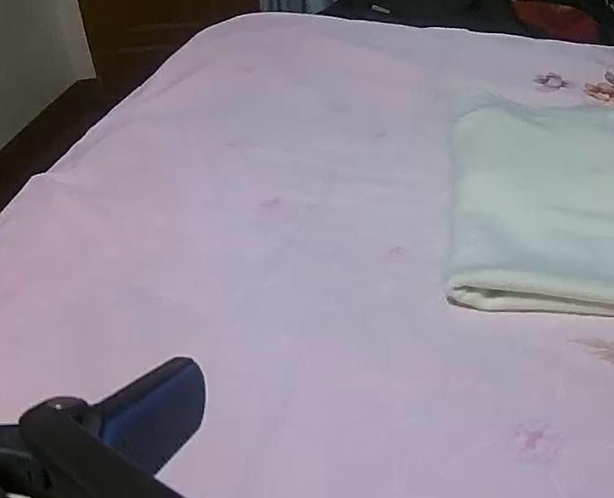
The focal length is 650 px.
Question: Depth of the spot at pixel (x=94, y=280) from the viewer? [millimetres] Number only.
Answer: 513

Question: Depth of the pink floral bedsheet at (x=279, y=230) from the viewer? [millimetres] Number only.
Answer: 546

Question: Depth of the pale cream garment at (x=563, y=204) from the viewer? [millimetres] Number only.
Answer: 482

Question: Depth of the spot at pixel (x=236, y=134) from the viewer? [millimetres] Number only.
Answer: 697

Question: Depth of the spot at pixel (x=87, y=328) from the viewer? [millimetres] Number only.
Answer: 469

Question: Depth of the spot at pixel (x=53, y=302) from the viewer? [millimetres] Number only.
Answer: 496

